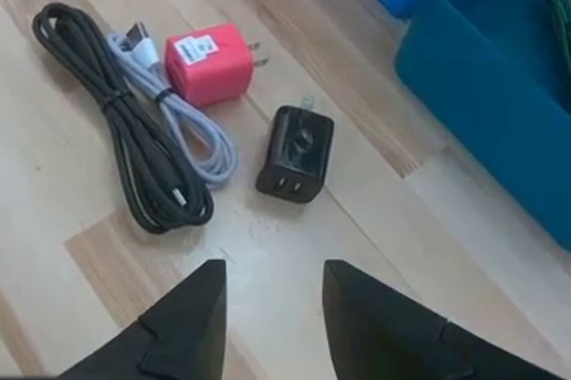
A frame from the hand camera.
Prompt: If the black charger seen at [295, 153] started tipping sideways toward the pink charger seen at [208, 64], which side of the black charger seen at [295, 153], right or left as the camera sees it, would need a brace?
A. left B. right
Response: A

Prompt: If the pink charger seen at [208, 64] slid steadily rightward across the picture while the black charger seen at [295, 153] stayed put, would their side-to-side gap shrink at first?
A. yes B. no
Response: A

